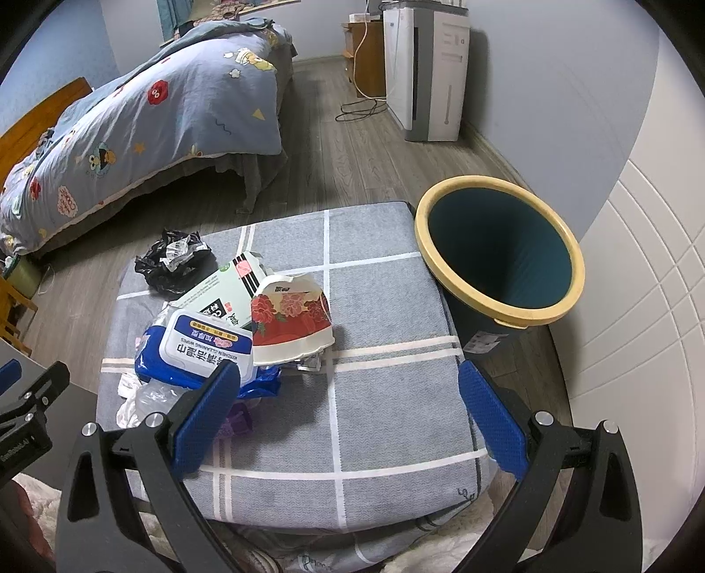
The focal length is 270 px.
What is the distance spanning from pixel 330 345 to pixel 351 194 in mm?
614

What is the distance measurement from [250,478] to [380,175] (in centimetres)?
85.5

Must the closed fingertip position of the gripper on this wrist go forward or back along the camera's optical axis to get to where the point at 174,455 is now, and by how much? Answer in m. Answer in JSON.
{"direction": "back", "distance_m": 0.076}

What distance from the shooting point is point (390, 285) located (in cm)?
32.1

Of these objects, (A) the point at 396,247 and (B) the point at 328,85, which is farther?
(B) the point at 328,85

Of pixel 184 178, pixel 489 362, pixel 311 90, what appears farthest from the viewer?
pixel 311 90

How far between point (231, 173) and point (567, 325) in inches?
46.00

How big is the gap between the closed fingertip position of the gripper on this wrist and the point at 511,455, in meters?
0.086

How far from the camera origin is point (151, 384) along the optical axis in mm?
195

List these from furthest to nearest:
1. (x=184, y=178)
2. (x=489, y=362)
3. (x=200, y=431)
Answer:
(x=184, y=178) > (x=489, y=362) > (x=200, y=431)

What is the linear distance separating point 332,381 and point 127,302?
37.4 cm

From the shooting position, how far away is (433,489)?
0.195m

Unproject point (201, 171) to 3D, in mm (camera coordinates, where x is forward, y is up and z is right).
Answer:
(971, 508, -638)

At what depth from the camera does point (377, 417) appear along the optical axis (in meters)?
0.243

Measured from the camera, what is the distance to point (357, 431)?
0.237 metres

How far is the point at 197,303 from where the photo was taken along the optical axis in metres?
0.267

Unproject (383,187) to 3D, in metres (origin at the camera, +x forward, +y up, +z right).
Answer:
(0.789, 0.311, 0.106)

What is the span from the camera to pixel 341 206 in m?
0.755

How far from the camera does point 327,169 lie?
2.853 feet

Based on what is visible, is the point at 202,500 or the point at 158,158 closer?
the point at 202,500

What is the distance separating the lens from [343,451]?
0.744 ft

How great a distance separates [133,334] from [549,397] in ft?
2.518

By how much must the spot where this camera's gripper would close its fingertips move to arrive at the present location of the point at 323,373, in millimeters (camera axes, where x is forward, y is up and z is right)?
(145, -52, -27)

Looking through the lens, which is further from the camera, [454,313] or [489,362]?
[489,362]

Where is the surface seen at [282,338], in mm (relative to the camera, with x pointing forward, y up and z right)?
(232, -43, -58)

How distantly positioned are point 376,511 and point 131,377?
0.344 metres

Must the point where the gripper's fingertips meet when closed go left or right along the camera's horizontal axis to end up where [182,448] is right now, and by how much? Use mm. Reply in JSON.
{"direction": "left", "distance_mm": 49}
